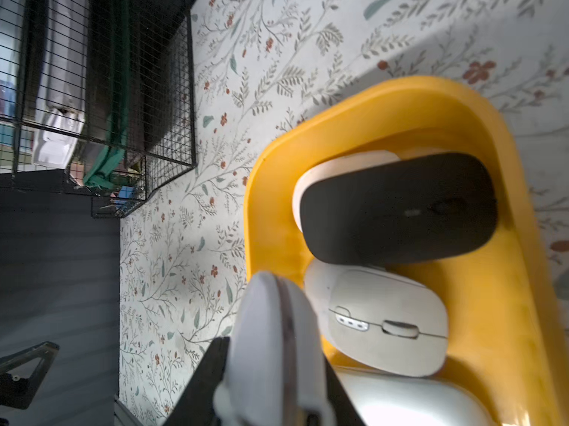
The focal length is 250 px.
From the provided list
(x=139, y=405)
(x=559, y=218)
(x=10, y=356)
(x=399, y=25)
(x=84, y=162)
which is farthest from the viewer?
(x=139, y=405)

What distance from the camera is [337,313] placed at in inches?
6.85

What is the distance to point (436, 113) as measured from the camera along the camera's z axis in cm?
13.9

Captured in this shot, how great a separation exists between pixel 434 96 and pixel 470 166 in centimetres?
4.7

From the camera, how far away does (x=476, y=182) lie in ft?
0.473

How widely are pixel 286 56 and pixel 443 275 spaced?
0.796 ft

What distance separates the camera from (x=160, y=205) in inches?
18.92

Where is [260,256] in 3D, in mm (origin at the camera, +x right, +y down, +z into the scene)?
(-21, 33, 209)

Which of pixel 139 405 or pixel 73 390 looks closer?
pixel 139 405

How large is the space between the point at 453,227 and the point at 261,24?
0.969ft

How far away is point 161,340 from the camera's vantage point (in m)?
0.450

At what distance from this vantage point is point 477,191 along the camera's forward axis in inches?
5.68

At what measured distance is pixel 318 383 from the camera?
0.223 ft

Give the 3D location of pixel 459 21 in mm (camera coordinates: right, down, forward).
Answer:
(114, -117, 172)

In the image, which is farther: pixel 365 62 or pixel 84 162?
pixel 84 162

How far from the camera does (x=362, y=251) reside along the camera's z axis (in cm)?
16.3

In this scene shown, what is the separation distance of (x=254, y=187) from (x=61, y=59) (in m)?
0.283

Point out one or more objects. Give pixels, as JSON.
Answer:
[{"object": "black wire rack", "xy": [170, 105]}]
